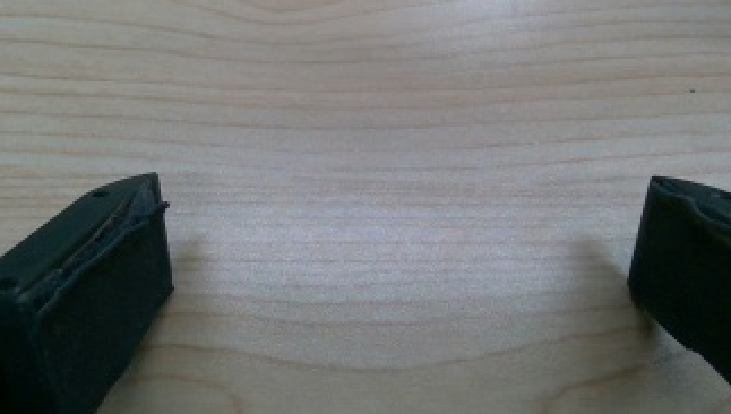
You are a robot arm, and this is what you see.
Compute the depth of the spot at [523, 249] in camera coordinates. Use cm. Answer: Looks like 10.1 cm.
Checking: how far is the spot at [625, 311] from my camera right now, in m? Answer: Approximately 0.097 m.
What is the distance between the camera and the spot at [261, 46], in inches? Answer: About 4.7 in.
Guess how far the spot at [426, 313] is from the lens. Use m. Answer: It's roughly 0.096 m from the lens.
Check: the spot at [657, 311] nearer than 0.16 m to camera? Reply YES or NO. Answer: YES
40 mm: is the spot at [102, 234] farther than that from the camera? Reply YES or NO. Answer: YES
